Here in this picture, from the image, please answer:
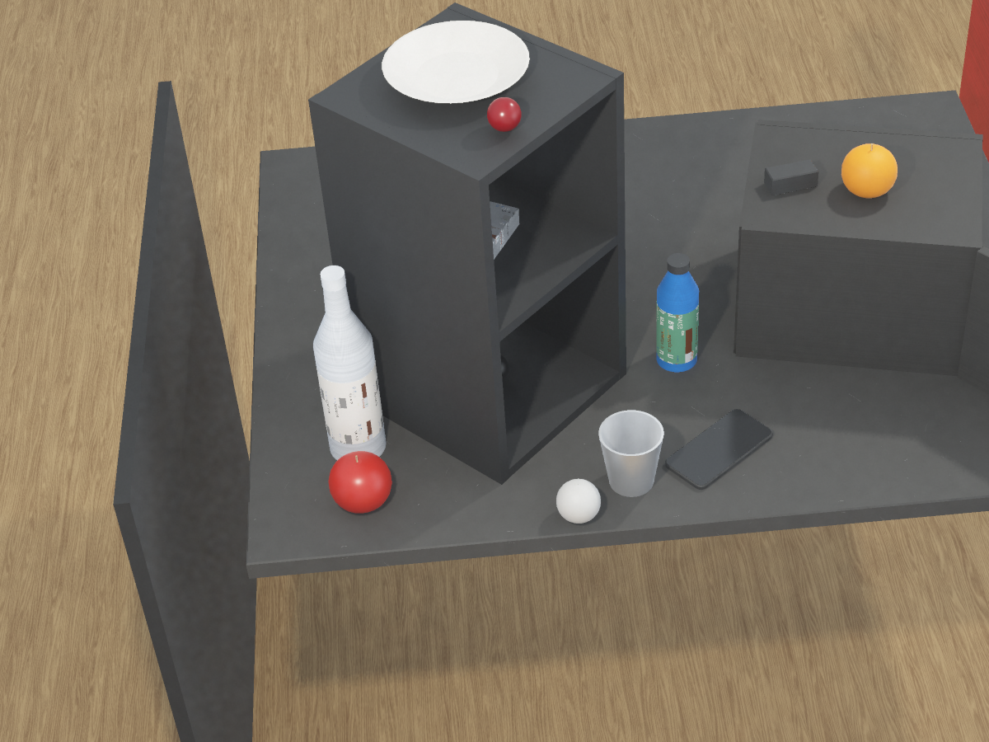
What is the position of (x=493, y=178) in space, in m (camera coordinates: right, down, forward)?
(-0.001, -0.219, 2.108)

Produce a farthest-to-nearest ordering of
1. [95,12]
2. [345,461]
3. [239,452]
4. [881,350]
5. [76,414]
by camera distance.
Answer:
[95,12], [76,414], [239,452], [881,350], [345,461]

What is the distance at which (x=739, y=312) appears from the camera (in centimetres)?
252.4

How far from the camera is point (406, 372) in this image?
2.425 m

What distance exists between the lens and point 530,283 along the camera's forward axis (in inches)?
91.50

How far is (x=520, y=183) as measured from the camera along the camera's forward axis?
246.0 cm

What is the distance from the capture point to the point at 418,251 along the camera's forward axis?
2249 millimetres

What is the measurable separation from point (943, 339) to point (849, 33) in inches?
92.17

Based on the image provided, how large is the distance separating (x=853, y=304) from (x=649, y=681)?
99.3 cm

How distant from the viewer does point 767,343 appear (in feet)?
8.374

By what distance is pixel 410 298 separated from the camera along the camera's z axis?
2.318 meters

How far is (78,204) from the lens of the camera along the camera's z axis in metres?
4.318

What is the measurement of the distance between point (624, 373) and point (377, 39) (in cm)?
241.3

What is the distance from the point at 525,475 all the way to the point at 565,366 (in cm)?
20.0

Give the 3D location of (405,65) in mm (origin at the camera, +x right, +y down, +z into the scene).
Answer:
(-108, -371, 2249)

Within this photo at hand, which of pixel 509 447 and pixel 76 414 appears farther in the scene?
pixel 76 414

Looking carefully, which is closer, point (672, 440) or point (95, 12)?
point (672, 440)

